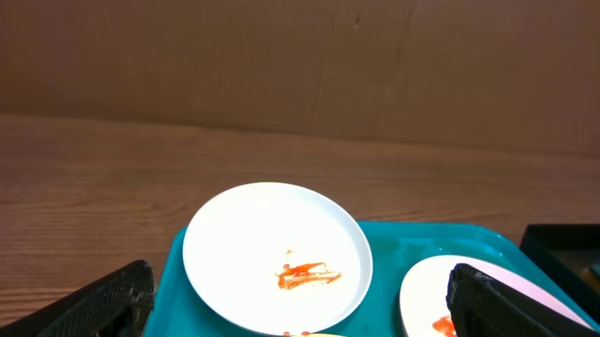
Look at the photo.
The teal tray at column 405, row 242 lies roughly 32 cm from the fingertips.
Aligning the TCP with the plate at column 269, row 226 requires a shift to the left.
The distance from the camera to the plate at column 269, row 226 is 35 cm.
